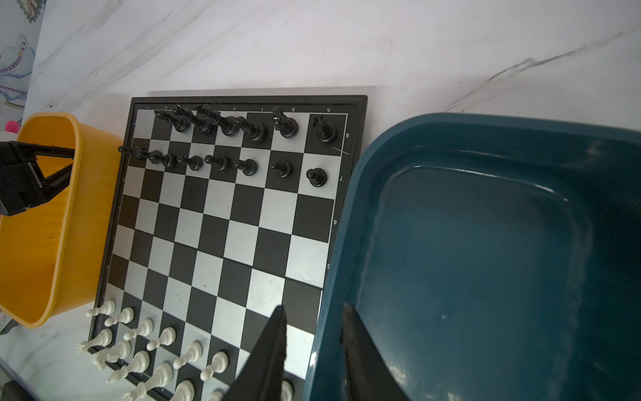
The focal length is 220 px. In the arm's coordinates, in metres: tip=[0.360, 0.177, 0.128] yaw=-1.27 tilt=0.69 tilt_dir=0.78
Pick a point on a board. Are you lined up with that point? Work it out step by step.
Board: pixel (219, 245)
Spot straight below the gripper: (339, 284)
Offset right in the picture ≈ -0.136 m
Offset up in the picture ≈ 0.015 m
Picture right, in the arm's axes = (cos(yaw), sin(yaw)) = (cos(-1.27), sin(-1.27)) = (0.296, -0.955)
Picture up, in the arm's axes = (-sin(yaw), cos(yaw)) = (0.955, 0.296)
Move = offset right · picture right + offset up · picture up = -0.136 · (0.296, -0.955) + 0.015 · (0.955, 0.296) = (-0.026, 0.134) m
New position = tip + move = (0.360, 0.177) + (-0.026, 0.134) = (0.334, 0.311) m
Distance to move = √((-0.026)² + 0.134²) = 0.136 m
Lined up (within 0.02 m)? 0.136 ≥ 0.02, so no
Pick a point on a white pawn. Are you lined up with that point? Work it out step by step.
White pawn: pixel (101, 340)
Spot straight below the gripper: (339, 284)
Offset right in the picture ≈ -0.302 m
Offset up in the picture ≈ -0.094 m
Picture right, in the arm's axes = (cos(yaw), sin(yaw)) = (cos(-1.27), sin(-1.27)) = (0.296, -0.955)
Picture up, in the arm's axes = (-sin(yaw), cos(yaw)) = (0.955, 0.296)
Move = offset right · picture right + offset up · picture up = -0.302 · (0.296, -0.955) + (-0.094) · (0.955, 0.296) = (-0.179, 0.261) m
New position = tip + move = (0.360, 0.177) + (-0.179, 0.261) = (0.181, 0.438) m
Distance to move = √((-0.179)² + 0.261²) = 0.316 m
Lined up (within 0.02 m)? 0.316 ≥ 0.02, so no
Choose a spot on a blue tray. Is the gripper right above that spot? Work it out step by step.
Blue tray: pixel (486, 259)
Spot straight below the gripper: (339, 284)
Offset right in the picture ≈ 0.098 m
Offset up in the picture ≈ 0.010 m
Picture right, in the arm's axes = (cos(yaw), sin(yaw)) = (cos(-1.27), sin(-1.27)) = (0.296, -0.955)
Picture up, in the arm's axes = (-sin(yaw), cos(yaw)) = (0.955, 0.296)
Move = offset right · picture right + offset up · picture up = 0.098 · (0.296, -0.955) + 0.010 · (0.955, 0.296) = (0.039, -0.091) m
New position = tip + move = (0.360, 0.177) + (0.039, -0.091) = (0.399, 0.086) m
Distance to move = √(0.039² + (-0.091)²) = 0.099 m
Lined up (within 0.02 m)? 0.099 ≥ 0.02, so no
